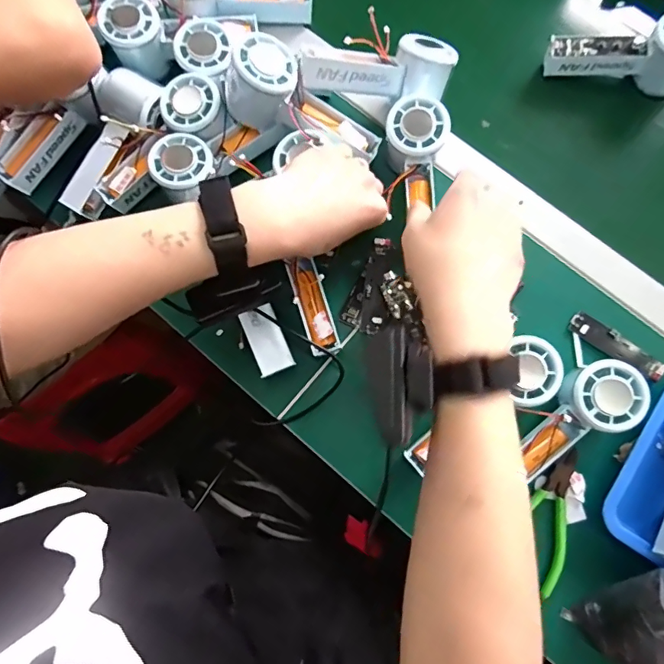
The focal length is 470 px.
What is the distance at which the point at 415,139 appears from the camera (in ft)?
1.42

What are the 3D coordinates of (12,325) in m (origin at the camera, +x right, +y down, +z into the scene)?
(-0.191, -0.004, 0.296)

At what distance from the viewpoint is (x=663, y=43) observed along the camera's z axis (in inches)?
17.70

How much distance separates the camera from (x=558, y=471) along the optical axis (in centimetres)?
40.8

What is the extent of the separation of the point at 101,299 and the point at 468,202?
250 mm

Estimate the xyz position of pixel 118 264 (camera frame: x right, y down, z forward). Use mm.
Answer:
(-135, -42, 311)

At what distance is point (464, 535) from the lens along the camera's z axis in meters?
0.26

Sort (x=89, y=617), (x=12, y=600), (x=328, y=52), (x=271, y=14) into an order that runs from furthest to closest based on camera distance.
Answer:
1. (x=271, y=14)
2. (x=328, y=52)
3. (x=89, y=617)
4. (x=12, y=600)

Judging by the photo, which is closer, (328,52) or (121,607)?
(121,607)

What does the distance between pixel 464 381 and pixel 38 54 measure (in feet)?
1.25

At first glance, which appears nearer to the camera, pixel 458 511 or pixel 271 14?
pixel 458 511

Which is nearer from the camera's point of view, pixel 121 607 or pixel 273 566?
pixel 121 607

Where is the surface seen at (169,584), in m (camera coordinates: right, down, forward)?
(-0.113, 0.177, 0.333)

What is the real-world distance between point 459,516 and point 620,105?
1.676 feet

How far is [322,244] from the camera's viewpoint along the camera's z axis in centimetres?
36.9

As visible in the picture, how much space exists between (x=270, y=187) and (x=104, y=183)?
0.728 feet

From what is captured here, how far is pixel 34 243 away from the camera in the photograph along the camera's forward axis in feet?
1.02

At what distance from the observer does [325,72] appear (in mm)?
437

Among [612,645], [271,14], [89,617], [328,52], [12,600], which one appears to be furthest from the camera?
[271,14]

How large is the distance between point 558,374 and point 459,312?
0.15 metres

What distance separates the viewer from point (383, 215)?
391 mm

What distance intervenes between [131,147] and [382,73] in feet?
0.83

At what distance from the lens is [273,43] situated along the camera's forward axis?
428 mm
